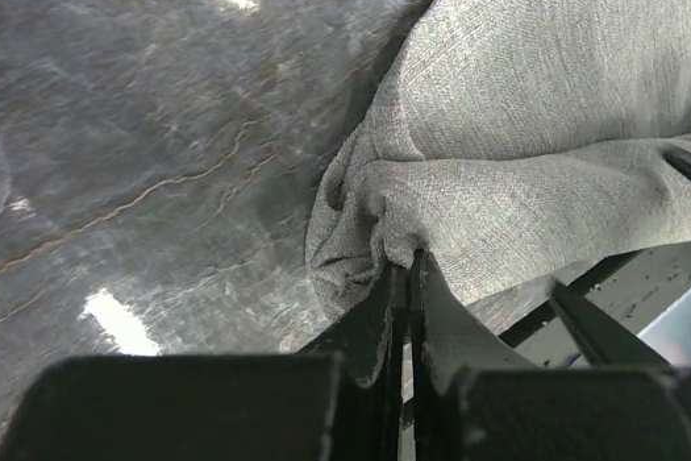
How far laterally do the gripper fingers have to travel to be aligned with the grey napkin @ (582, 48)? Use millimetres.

60 millimetres to the right

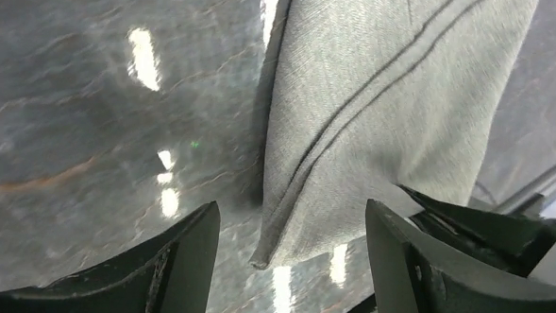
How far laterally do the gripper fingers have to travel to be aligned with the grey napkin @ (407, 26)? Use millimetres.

72 millimetres to the right

